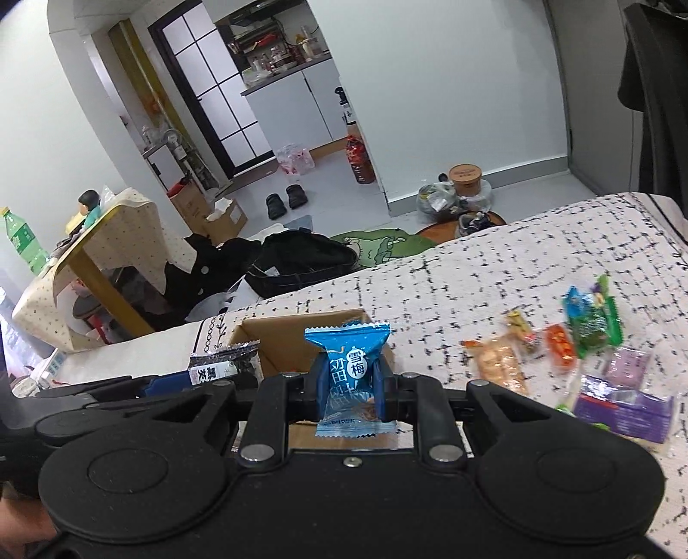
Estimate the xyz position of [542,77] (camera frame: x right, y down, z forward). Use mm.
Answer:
(800, -872, 970)

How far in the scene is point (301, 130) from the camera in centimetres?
229.4

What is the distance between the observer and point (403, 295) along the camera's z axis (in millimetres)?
423

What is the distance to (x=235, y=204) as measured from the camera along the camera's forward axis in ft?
6.344

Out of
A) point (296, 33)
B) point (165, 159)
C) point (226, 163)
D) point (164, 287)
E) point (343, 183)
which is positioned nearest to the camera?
point (164, 287)

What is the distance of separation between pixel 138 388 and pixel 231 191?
2909mm

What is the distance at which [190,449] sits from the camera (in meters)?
0.052

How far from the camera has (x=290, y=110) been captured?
2.181 m

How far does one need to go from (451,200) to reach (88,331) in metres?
1.770

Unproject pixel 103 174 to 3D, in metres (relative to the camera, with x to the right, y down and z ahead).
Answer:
(-1.261, -0.554, 1.194)

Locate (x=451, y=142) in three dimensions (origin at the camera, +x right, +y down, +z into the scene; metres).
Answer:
(0.424, -0.606, 1.236)

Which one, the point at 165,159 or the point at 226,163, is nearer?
the point at 165,159

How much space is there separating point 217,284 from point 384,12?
1353 millimetres

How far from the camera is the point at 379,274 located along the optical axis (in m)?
0.464

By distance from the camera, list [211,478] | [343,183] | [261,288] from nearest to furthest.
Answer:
[211,478] < [261,288] < [343,183]

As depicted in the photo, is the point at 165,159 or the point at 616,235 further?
the point at 165,159

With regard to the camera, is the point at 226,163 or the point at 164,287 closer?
the point at 164,287

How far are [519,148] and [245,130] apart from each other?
8.182ft

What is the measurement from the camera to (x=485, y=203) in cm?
119.7

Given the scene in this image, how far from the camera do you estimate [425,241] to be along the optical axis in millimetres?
1224

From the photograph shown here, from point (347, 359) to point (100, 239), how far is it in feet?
4.309

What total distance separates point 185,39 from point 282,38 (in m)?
0.986

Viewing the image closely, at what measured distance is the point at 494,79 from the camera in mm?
1022
